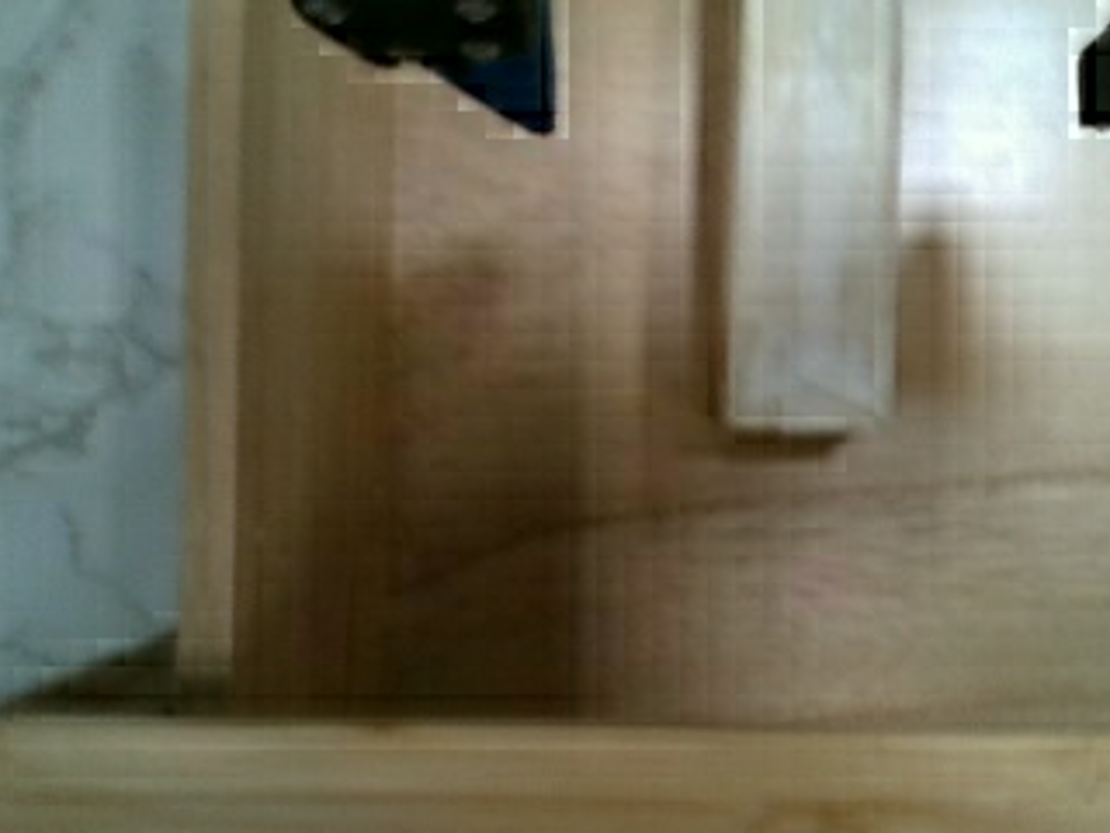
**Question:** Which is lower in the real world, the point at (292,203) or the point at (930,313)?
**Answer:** The point at (930,313) is lower.

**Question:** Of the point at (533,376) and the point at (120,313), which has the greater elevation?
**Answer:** It's the point at (533,376).

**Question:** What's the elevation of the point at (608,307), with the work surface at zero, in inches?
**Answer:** It's 1.2 in up.

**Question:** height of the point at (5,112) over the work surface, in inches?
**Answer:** It's 0.0 in up.

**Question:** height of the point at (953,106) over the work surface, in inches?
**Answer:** It's 1.2 in up.

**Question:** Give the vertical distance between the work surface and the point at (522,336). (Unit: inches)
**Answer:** Its height is 1.2 in.

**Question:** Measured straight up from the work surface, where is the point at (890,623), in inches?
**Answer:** It's 1.3 in up.

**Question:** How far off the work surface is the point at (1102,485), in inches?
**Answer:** Its height is 1.2 in.

